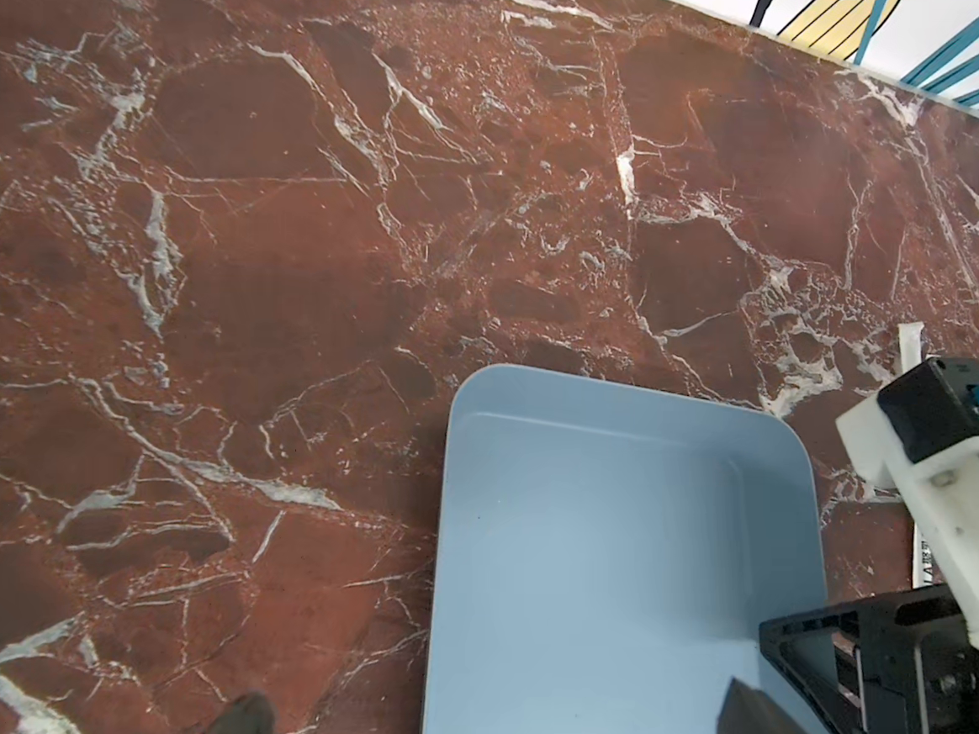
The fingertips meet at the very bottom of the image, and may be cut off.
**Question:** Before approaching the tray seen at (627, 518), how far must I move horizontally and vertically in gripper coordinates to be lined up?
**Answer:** right by 64 mm and down by 91 mm

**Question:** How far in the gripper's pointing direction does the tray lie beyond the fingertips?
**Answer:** 163 mm

